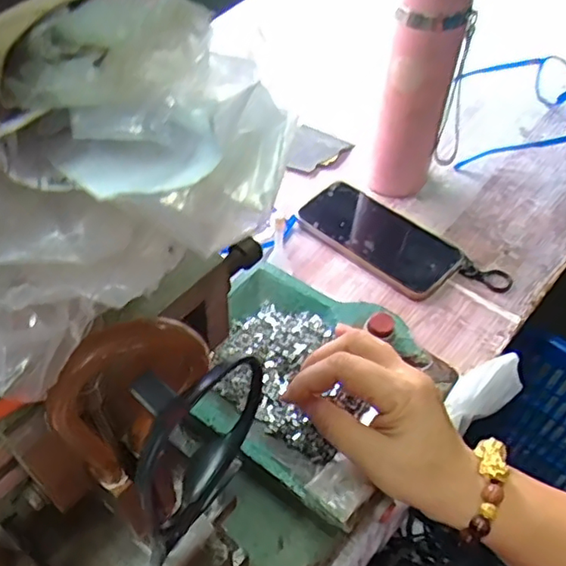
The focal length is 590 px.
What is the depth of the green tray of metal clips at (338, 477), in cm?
43.9
